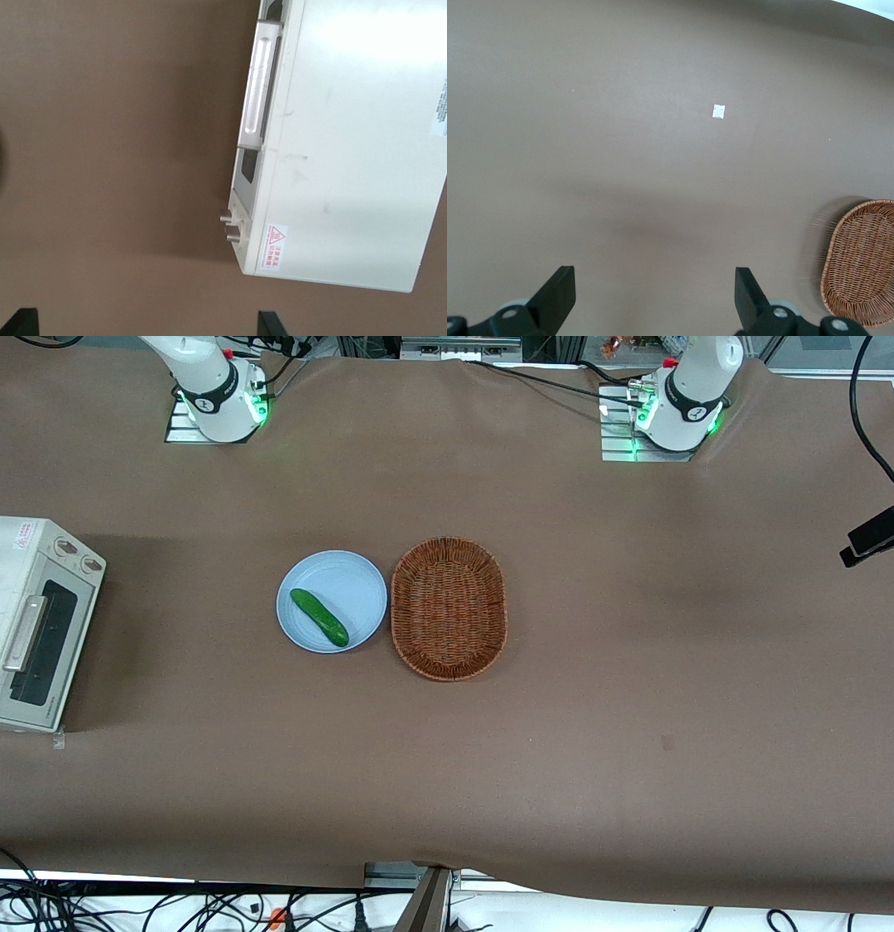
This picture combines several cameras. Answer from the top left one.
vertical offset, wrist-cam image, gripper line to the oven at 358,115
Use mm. Up: 93 mm
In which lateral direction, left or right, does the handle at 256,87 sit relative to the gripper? Right
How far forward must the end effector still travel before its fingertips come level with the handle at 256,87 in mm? Approx. 254 mm
